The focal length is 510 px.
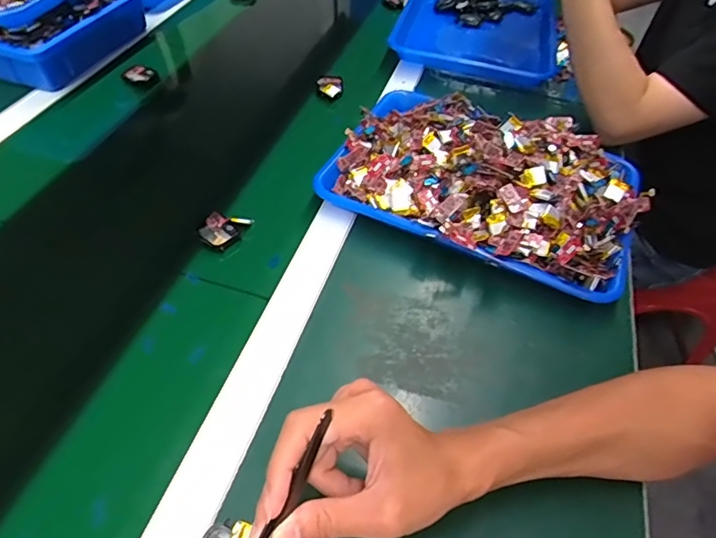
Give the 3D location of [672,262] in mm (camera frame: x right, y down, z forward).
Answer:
(512, -11, 833)

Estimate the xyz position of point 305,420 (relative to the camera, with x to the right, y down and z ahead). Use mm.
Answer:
(-29, 83, 279)

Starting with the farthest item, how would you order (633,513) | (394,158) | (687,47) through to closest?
(687,47)
(394,158)
(633,513)

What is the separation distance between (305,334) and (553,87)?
1.805 ft

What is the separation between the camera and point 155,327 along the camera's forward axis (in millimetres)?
464

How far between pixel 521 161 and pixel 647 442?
275mm

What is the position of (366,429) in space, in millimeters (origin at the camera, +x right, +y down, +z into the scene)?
(4, 90, 286)

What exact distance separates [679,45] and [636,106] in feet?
0.438

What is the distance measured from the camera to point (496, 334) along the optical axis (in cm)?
48.0

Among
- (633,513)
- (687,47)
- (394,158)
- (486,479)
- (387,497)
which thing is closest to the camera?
(387,497)

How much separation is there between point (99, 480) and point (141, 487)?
3.1cm

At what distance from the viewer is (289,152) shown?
74.4 centimetres

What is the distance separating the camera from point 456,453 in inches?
12.79

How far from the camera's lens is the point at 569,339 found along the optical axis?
472mm

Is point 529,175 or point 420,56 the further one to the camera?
point 420,56

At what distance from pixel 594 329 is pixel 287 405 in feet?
0.943

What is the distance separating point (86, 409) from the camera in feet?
1.350

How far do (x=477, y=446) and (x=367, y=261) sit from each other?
0.237 metres

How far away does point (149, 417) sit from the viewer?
0.402m

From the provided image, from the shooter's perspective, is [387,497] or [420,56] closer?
[387,497]

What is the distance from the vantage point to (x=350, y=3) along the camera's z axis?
6.362 ft

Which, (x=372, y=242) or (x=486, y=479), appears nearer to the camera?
(x=486, y=479)

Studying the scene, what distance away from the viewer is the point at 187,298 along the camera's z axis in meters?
0.487
